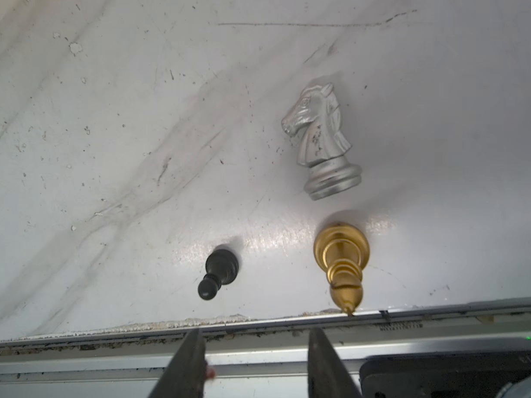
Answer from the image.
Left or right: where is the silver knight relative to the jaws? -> right
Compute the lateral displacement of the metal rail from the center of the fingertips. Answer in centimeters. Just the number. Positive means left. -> +19.6
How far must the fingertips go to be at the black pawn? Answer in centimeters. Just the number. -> 8.2
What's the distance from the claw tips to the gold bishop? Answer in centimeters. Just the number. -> 5.7
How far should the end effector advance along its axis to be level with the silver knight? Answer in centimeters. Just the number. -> 8.1
